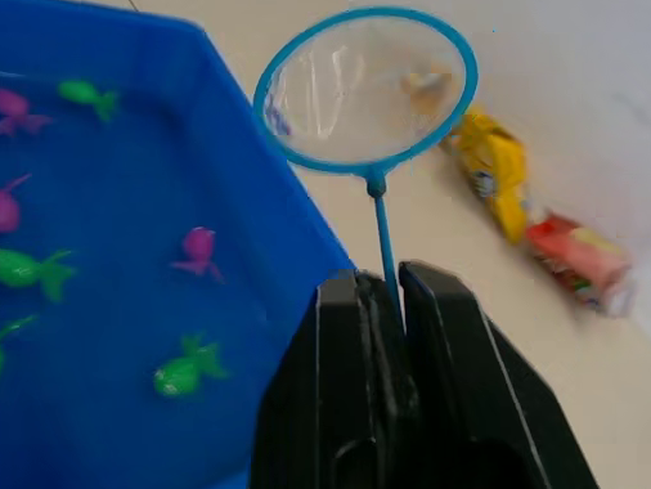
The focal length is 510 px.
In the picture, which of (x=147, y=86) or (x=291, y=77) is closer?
(x=291, y=77)

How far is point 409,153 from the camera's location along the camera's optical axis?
0.168m

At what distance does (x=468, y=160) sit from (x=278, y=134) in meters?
0.458

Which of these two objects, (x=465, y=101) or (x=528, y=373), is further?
(x=465, y=101)

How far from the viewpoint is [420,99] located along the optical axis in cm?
17.3

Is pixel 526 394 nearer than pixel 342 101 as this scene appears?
Yes

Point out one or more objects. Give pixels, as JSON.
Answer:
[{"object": "net", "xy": [367, 89]}]

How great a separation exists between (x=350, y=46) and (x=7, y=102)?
9.23 inches

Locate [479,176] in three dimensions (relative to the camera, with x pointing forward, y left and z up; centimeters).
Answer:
(57.9, -17.7, 7.8)

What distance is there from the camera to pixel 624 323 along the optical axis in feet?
1.831

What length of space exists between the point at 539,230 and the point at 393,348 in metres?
0.522

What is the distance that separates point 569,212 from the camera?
609mm

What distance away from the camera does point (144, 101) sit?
362 mm

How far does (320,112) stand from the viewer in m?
0.178

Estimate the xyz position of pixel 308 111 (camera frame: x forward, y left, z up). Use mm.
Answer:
(178, 6, 47)

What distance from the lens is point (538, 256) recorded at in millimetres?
549

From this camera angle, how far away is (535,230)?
543 millimetres

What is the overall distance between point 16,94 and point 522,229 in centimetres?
48.3
